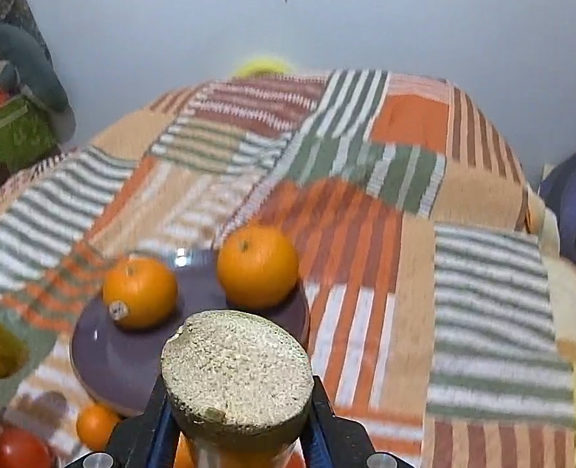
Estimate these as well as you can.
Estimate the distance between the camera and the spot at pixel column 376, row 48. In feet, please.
The spot at pixel column 376, row 48 sits about 4.1 ft away.
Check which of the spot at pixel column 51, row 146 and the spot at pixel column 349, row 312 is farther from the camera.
I think the spot at pixel column 51, row 146.
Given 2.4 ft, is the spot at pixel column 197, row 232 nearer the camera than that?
yes
